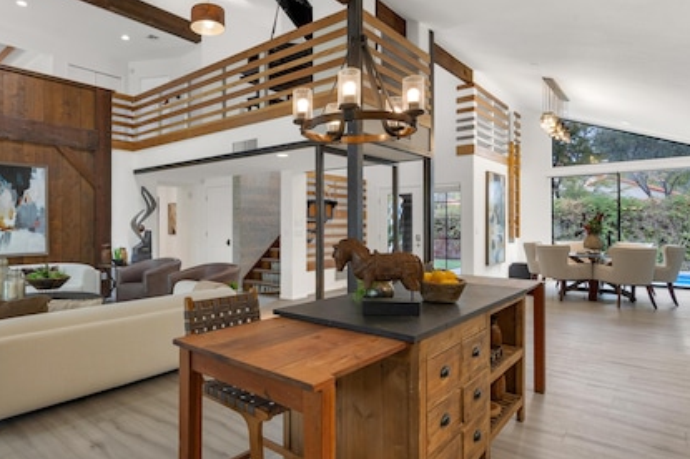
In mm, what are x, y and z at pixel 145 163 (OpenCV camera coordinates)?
(-3715, -1209, 7843)

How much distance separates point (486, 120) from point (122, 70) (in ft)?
24.7

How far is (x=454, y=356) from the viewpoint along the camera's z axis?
2145 millimetres

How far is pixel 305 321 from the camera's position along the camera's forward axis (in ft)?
6.87

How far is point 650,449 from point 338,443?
6.33 ft

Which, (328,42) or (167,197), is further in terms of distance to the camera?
(167,197)

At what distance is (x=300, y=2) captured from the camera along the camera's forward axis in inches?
249

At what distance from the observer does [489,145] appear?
29.3 feet

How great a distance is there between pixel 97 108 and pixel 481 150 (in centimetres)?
682

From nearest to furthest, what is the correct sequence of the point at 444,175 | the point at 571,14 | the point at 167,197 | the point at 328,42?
1. the point at 571,14
2. the point at 328,42
3. the point at 444,175
4. the point at 167,197

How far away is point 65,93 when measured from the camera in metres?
6.92

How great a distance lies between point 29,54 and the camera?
8089mm

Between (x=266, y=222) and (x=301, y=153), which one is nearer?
(x=301, y=153)

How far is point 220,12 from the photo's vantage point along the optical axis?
20.6 ft

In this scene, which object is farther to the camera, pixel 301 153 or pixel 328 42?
pixel 301 153

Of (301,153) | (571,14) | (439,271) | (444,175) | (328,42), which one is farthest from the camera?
(444,175)

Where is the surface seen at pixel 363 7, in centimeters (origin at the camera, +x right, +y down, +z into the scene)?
(14, -229, 474)

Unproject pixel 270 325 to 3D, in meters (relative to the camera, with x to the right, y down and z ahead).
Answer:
(-0.36, 0.44, 2.04)

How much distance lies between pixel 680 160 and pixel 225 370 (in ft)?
34.3

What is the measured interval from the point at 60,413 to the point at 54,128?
18.2 feet

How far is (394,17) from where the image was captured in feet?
18.8

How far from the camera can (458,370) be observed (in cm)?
219

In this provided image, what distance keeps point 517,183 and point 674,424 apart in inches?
301
